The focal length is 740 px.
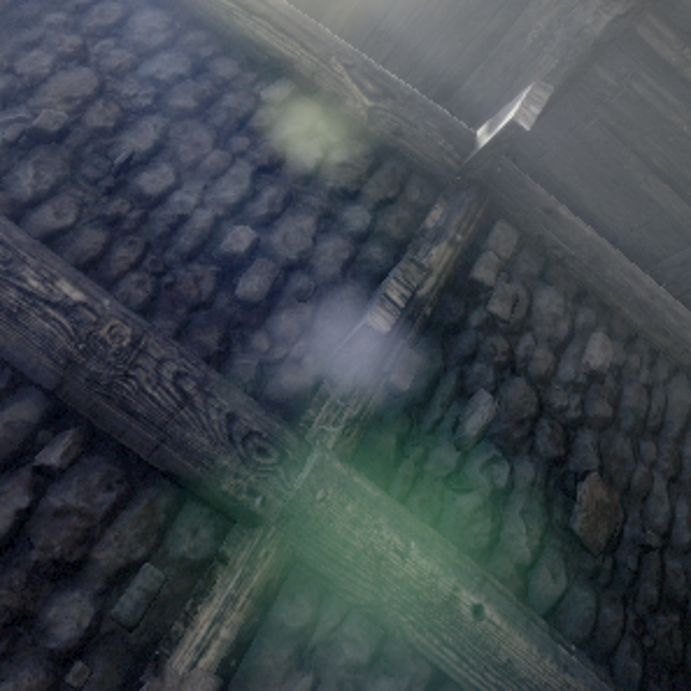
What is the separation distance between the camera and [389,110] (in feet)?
14.7

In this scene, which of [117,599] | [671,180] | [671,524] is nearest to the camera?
[117,599]

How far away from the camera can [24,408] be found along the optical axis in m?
3.16

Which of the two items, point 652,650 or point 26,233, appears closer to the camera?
point 26,233

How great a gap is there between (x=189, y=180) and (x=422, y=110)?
1590 millimetres

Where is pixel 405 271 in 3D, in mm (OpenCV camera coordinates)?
(295, -384, 3636)

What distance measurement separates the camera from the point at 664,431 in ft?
15.4

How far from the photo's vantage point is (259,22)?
14.2 ft

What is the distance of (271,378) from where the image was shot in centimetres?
365

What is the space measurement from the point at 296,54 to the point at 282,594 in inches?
118

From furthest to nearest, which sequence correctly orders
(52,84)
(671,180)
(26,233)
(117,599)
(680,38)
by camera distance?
(671,180) → (680,38) → (52,84) → (26,233) → (117,599)

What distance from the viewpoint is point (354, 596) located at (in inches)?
134

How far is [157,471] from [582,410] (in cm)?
243

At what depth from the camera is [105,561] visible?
3.09 m

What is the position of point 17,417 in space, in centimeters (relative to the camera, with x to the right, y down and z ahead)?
(-136, 28, 314)

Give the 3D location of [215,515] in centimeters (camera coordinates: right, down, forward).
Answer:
(-56, 69, 332)

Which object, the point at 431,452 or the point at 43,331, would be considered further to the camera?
the point at 431,452

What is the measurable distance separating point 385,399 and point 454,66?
5.38 meters

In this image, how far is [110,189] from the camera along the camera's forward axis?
3.66 m

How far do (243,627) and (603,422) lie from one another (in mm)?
2388

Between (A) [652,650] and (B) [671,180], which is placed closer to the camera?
(A) [652,650]

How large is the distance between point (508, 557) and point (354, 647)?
91 centimetres

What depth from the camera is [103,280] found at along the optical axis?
3.48 metres
